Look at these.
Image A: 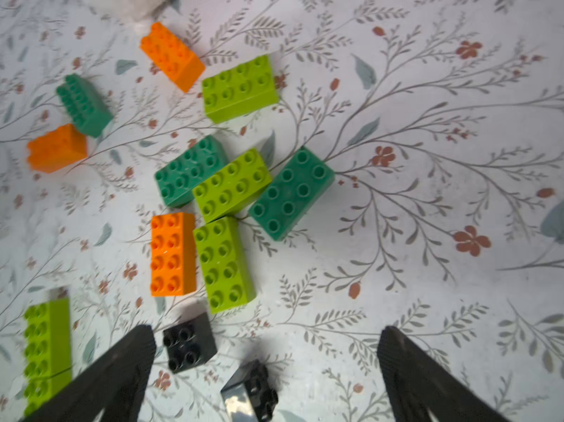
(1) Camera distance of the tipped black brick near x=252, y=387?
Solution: ~0.160 meters.
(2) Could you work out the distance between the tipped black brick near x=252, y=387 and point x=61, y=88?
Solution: ~0.340 meters.
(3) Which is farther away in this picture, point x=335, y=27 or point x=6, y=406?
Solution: Point x=6, y=406.
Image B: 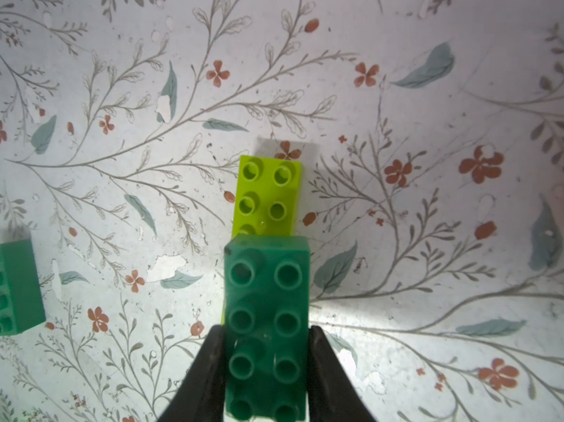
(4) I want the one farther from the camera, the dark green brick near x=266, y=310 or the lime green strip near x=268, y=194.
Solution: The lime green strip.
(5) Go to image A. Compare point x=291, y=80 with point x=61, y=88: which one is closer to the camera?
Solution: Point x=291, y=80.
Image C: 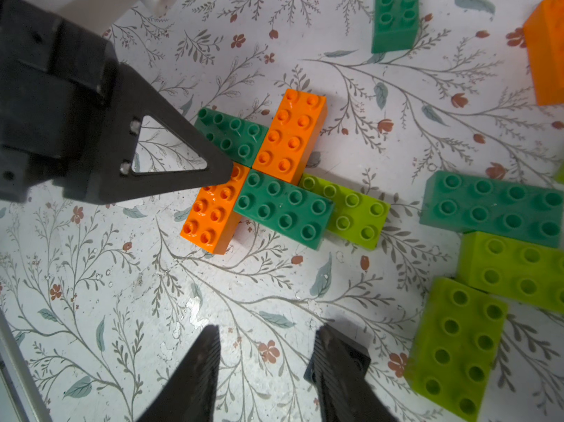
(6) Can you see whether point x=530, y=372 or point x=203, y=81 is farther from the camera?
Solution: Point x=203, y=81.
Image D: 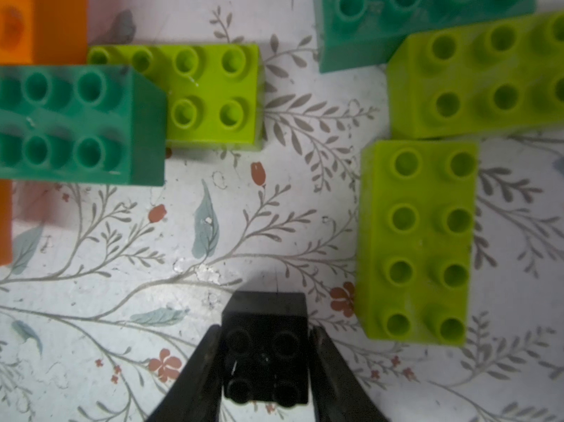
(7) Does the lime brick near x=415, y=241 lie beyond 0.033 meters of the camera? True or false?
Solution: True.
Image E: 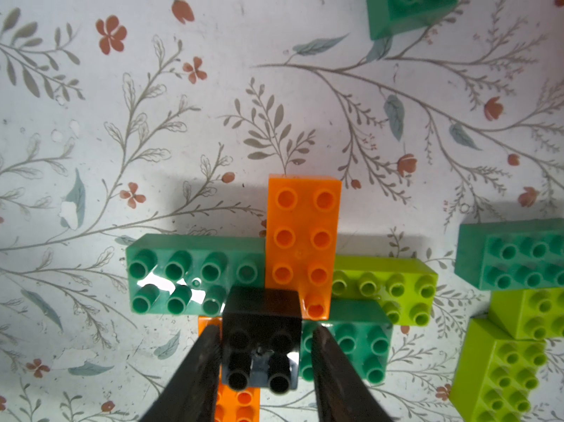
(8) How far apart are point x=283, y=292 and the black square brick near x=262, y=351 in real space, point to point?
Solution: ~0.025 meters.
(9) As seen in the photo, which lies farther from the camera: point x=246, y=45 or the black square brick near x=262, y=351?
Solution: Point x=246, y=45.
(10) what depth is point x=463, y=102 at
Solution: ~0.138 meters.
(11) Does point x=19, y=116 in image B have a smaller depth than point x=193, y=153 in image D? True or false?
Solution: False.
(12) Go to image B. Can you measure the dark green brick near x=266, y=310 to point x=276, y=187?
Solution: ~0.056 meters.
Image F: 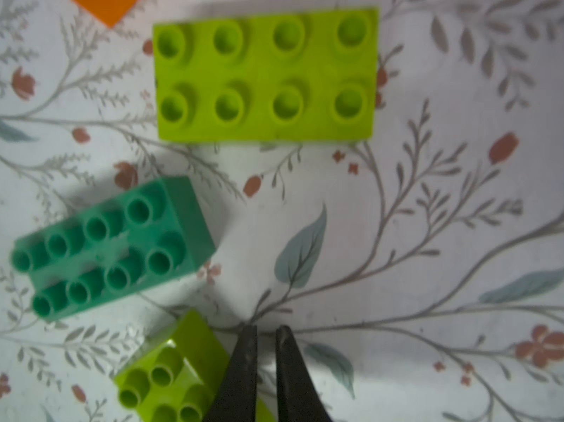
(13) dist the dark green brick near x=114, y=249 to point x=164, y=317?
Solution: ~0.039 meters.
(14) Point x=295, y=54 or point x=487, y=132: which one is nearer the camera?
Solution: Point x=295, y=54.
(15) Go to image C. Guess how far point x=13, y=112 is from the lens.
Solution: ~0.077 meters.
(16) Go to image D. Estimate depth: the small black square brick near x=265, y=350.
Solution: ~0.084 meters.
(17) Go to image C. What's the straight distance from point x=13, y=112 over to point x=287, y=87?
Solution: ~0.192 meters.
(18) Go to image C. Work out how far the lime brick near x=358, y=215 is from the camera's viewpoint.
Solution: ~0.166 meters.
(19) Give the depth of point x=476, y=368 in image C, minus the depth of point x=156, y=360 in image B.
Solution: -0.026 meters.
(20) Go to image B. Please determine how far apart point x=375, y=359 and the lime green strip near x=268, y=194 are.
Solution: ~0.104 meters.
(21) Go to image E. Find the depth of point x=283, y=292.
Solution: ~0.110 meters.
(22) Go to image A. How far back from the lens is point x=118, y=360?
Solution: ~0.073 meters.
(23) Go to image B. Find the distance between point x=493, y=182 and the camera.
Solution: ~0.119 meters.
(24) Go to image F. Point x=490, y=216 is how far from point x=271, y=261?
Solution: ~0.079 meters.
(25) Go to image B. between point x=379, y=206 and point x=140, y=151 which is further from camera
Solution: Point x=140, y=151.
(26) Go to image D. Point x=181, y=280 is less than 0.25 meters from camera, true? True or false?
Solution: True.
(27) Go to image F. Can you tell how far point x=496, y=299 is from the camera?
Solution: ~0.091 meters.
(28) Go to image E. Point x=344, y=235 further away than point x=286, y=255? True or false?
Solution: True.
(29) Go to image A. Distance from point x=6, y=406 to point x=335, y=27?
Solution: ~0.494 meters.
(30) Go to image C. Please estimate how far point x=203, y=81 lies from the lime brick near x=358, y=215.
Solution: ~0.206 meters.
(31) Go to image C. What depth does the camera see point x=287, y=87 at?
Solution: ~0.222 meters.
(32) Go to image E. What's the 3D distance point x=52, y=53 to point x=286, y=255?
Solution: ~0.158 meters.
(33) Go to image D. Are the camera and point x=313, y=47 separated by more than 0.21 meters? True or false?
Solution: False.
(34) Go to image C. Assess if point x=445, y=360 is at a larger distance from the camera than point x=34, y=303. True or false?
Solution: False.
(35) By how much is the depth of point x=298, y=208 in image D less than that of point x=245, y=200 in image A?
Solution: 0.088 meters.
